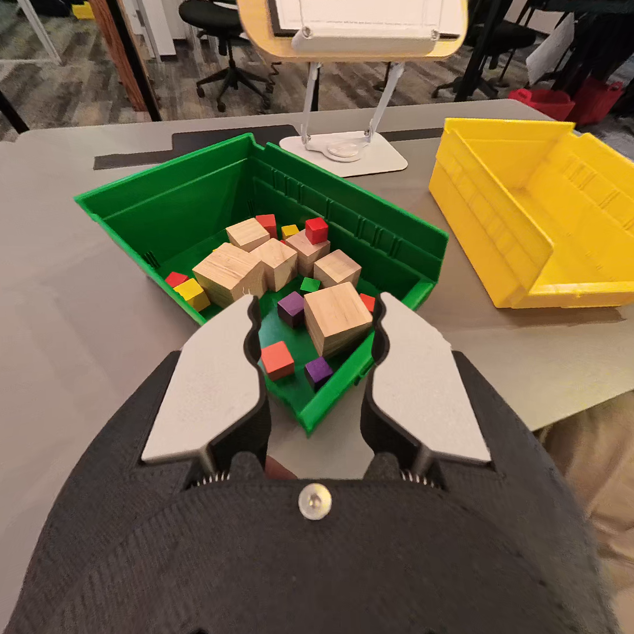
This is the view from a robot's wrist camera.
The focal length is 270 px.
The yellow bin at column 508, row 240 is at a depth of 29.5 cm.
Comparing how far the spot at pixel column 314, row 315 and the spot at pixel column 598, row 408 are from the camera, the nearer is the spot at pixel column 314, row 315.
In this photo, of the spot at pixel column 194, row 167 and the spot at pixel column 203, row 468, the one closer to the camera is the spot at pixel column 203, row 468.
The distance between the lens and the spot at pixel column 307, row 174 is 31.0 cm.
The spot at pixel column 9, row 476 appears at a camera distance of 20.8 cm.
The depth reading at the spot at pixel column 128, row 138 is 52.1 cm.
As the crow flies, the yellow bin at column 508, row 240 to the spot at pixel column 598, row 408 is 22.0 cm.
